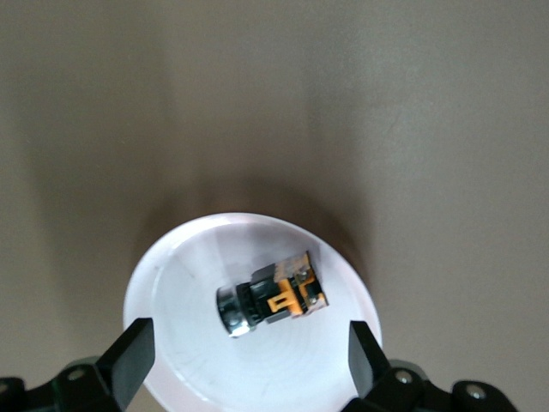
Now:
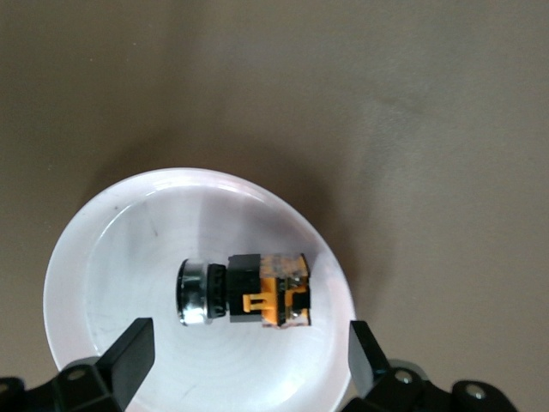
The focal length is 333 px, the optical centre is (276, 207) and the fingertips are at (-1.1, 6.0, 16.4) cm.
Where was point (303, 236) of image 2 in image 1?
[302, 238]
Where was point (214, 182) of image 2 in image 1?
[219, 222]
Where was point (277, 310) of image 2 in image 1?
[298, 302]
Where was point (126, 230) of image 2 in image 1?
[170, 281]
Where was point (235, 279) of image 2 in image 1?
[258, 290]
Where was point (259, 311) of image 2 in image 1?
[285, 307]
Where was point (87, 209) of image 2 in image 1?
[135, 277]
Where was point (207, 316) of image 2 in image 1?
[248, 325]
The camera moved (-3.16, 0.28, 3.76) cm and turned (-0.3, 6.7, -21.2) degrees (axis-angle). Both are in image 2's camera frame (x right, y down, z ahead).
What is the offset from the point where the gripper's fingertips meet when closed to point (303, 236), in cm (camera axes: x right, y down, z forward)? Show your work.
Match in image 1: (302, 238)
Lens distortion: small
Corrected for the turn = (302, 238) rotated by (0.3, -6.7, 21.2) degrees = (251, 236)
Disparity in x = 251 − 303 = -52 px
Pixels from centre = 251 − 276 = -25 px
Depth = (focal length × move right − pixels from centre × move ahead) ÷ disparity = (333 × (-3.16) − (-25) × 3.76) ÷ (-52) = (-1052.28 − (-94)) ÷ (-52) = -958.28 ÷ (-52) = 18.4 cm
Right of the camera = (x − centre x) × depth ÷ focal length = (303 − 276) × 18.4 ÷ 333 = 1.5 cm
Down from the camera = (y − centre y) × depth ÷ focal length = (236 − 207) × 18.4 ÷ 333 = 1.6 cm
Offset = (right, down, depth) − fingertips = (1.5, 1.6, 18.4) − (-1.1, 6.0, 16.4) = (2.6, -4.4, 2.0) cm
Between the fingers? no
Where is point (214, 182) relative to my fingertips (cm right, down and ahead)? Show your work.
Match in image 1: (219, 222)
Lens distortion: small
Corrected for the turn = (219, 222) rotated by (0.3, -6.7, 21.2) degrees = (177, 191)
Disparity in x = 177 − 214 = -37 px
Pixels from centre = 177 − 276 = -99 px
Depth = (focal length × move right − pixels from centre × move ahead) ÷ disparity = (333 × (-3.16) − (-99) × 3.76) ÷ (-37) = (-1052.28 − (-372.24)) ÷ (-37) = -680.04 ÷ (-37) = 18.4 cm
Right of the camera = (x − centre x) × depth ÷ focal length = (214 − 276) × 18.4 ÷ 333 = -3.4 cm
Down from the camera = (y − centre y) × depth ÷ focal length = (182 − 207) × 18.4 ÷ 333 = -1.4 cm
Offset = (right, down, depth) − fingertips = (-3.4, -1.4, 18.4) − (-1.1, 6.0, 16.4) = (-2.3, -7.4, 2.0) cm
Between the fingers? no
